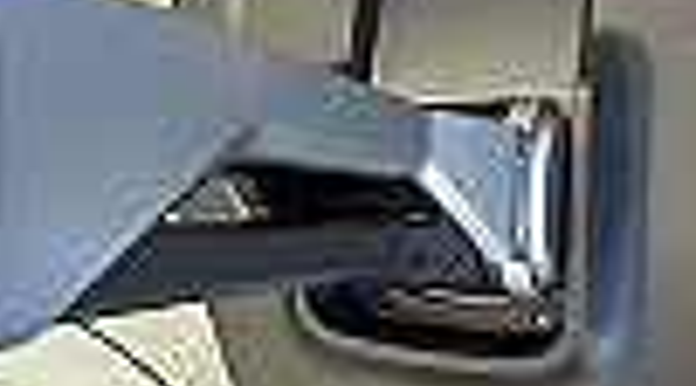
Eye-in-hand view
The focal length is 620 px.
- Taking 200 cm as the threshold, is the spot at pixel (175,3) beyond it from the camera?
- No.
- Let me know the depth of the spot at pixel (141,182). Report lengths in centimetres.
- Approximately 14.1 cm.
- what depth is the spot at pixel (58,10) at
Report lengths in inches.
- I'd say 4.9 in.
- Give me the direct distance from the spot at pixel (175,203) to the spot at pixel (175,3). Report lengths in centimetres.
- That's roughly 53.3 cm.
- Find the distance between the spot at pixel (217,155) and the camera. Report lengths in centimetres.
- Around 16.1 cm.
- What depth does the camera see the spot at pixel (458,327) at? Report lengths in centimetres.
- It's 45.9 cm away.
